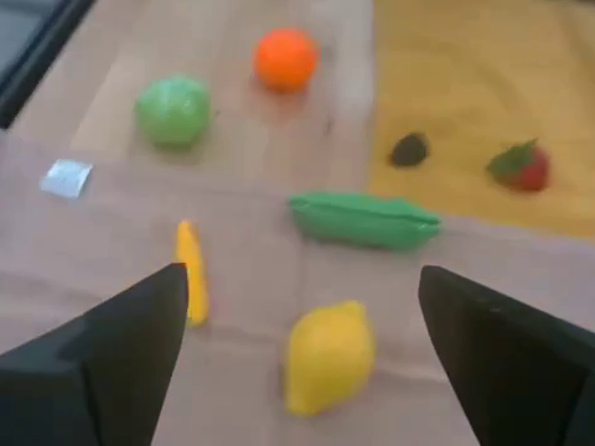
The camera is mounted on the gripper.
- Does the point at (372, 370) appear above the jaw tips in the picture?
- No.
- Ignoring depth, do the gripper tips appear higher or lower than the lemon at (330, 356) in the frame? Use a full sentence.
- In the frame, the gripper tips appear higher than the lemon at (330, 356).
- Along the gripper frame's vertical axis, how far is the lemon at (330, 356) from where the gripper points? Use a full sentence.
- The up/down offset of the lemon at (330, 356) from the tool axis, in the gripper frame, is 7.1 centimeters down.
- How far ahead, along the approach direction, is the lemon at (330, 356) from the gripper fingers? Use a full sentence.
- Only counting the approach direction, the lemon at (330, 356) is forward of the fingertip plane by 6.0 centimeters.
